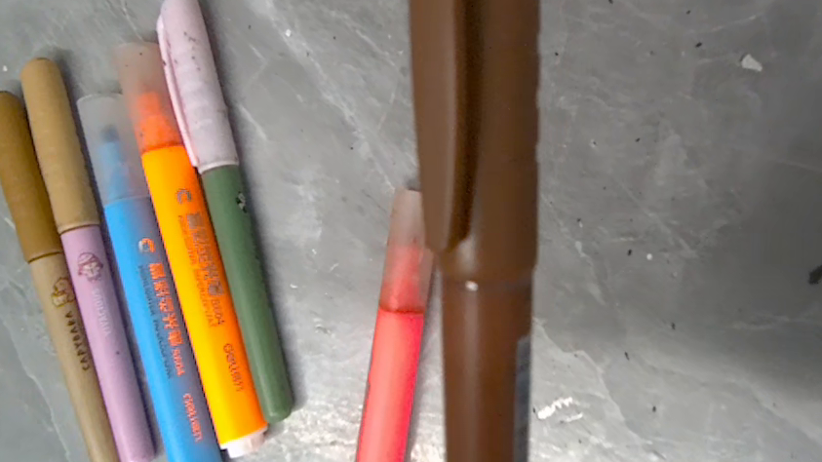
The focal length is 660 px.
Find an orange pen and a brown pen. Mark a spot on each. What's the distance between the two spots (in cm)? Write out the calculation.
Orange pen: at (176, 186), depth ≈ 21.6 cm
Brown pen: at (6, 121), depth ≈ 23.2 cm
Gap across the image ≈ 7.2 cm
Depth gap = 23.2 - 21.6 = 1.6 cm
Total distance = √(gap across the image² + depth gap²) = √(7.2² + 1.6²) = 7.4 cm
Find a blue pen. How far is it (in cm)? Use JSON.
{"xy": [169, 368], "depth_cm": 21.6}
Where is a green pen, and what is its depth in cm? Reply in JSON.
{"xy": [195, 89], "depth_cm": 21.7}
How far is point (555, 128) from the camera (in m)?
0.205
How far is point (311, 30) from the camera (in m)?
0.221
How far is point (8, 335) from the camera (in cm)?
24.4
